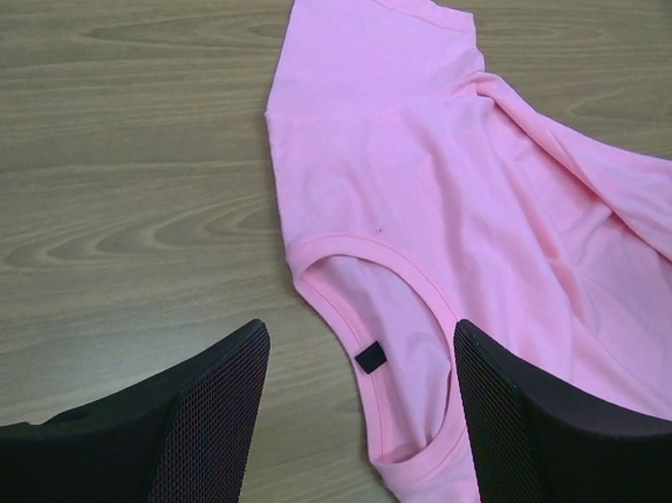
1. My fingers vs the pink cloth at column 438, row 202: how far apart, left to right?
Right by 2.2 in.
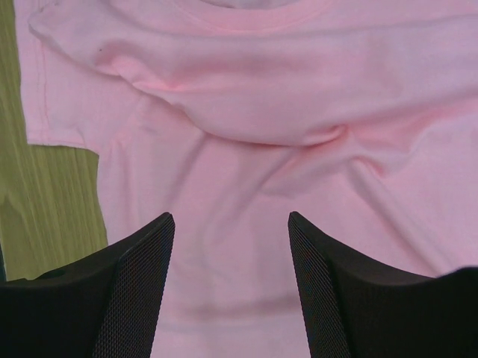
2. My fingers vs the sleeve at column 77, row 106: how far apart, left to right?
Left by 5.4 in.
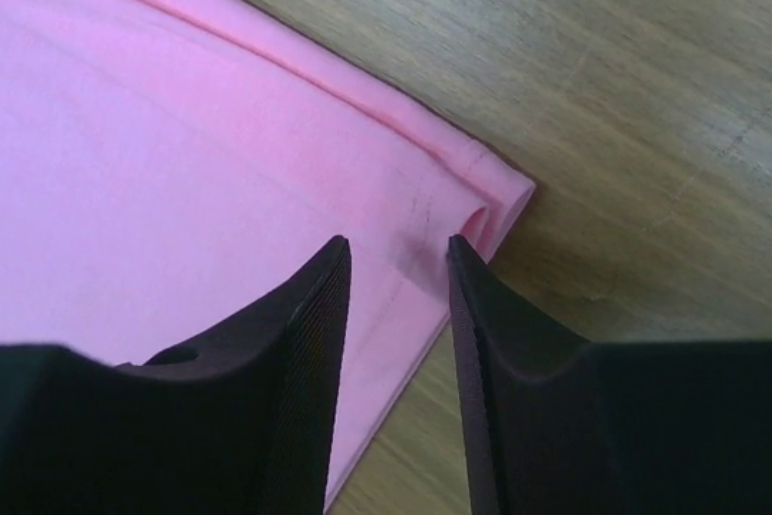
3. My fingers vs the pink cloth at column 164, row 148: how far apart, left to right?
Left by 3.6 in.
